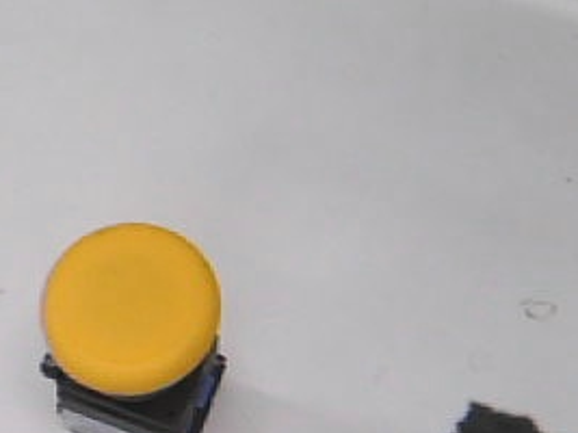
how wide would u say the yellow button is
In mm, please.
37 millimetres
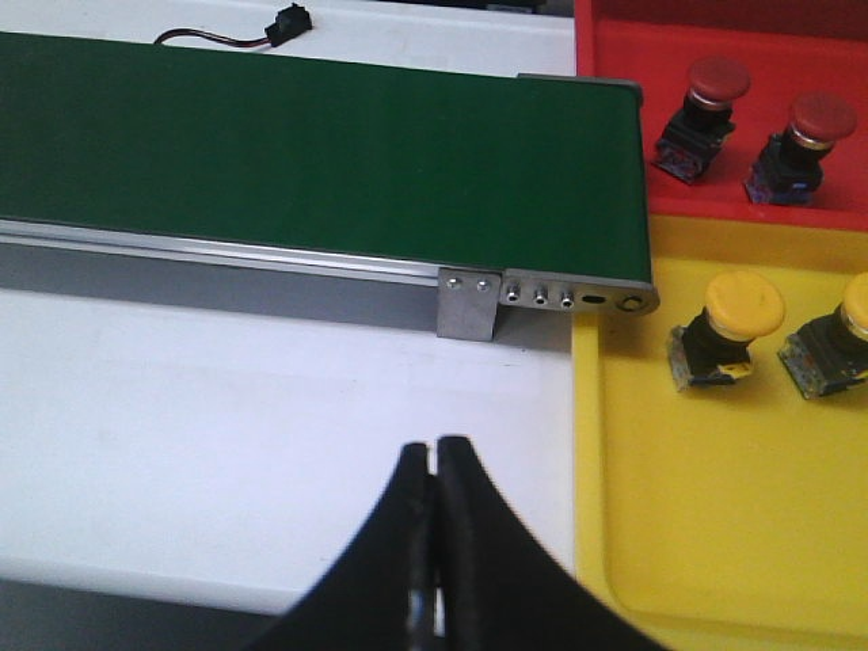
how wide would u say the red button at (719, 77) is
In mm, please.
35 millimetres
